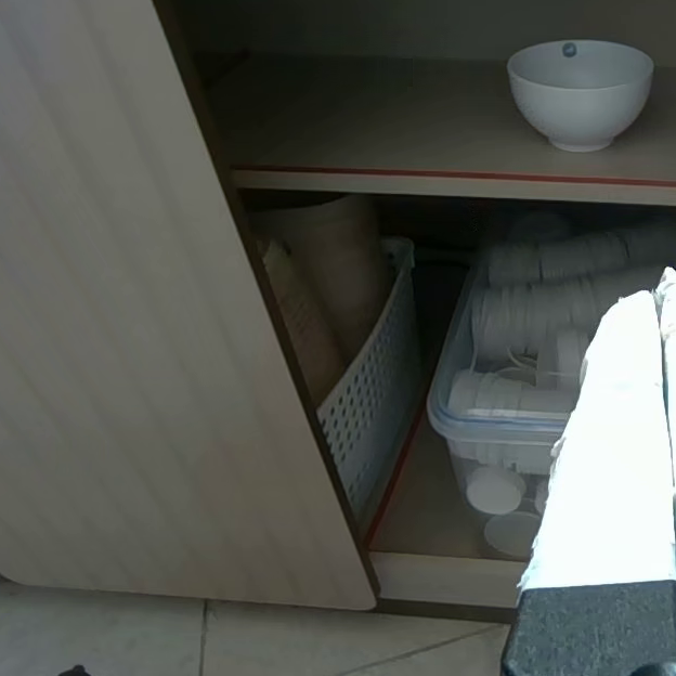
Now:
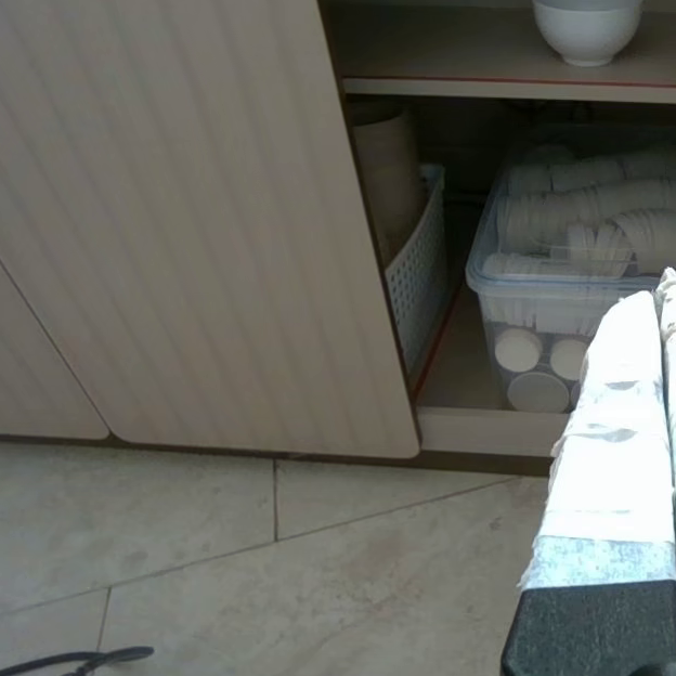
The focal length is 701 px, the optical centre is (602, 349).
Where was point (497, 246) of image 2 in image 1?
[472, 356]
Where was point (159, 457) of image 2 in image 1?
[67, 596]
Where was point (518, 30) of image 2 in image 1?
[492, 97]
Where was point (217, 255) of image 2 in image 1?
[100, 398]
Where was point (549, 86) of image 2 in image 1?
[531, 183]
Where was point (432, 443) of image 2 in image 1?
[392, 592]
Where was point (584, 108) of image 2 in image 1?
hidden
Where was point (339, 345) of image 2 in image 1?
[267, 496]
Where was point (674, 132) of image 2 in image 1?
out of view
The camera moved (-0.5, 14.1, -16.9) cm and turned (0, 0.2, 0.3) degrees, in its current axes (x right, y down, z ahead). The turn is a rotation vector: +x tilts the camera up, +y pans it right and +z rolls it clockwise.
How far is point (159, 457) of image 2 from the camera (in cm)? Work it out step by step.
Same point in image 1: (67, 596)
Lens distortion: too large to triangulate
Depth ≈ 97.5 cm
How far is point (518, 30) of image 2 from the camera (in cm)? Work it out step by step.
Same point in image 1: (492, 97)
Lens distortion: small
With the camera's turn undone = (492, 97) rotated by (0, -0.2, -0.3) degrees = (488, 97)
Parallax in y = 97 − 30 = 67 px
Pixels from centre = 97 − 349 = -252 px
Depth = (focal length × move down − pixels from centre × move ahead) ÷ parallax = (701 × 14.1 − (-252) × (-16.9)) ÷ 67 = (9884.1 − 4258.8) ÷ 67 = 5625.3 ÷ 67 = 84.0 cm
